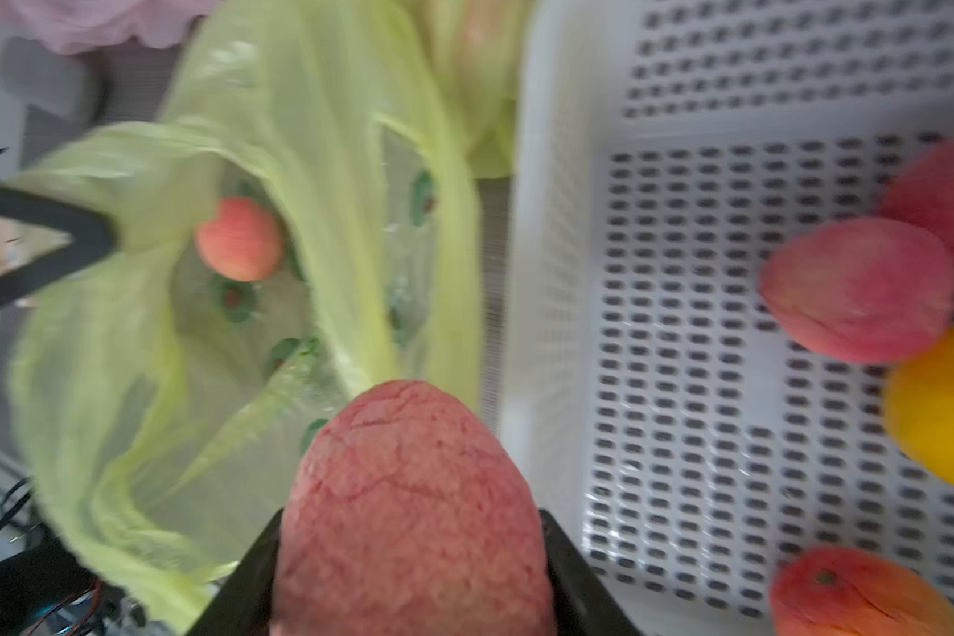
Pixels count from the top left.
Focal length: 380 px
In its own frame, the gripper should go toward the peach by zero centimetres to the left and three centimetres up.
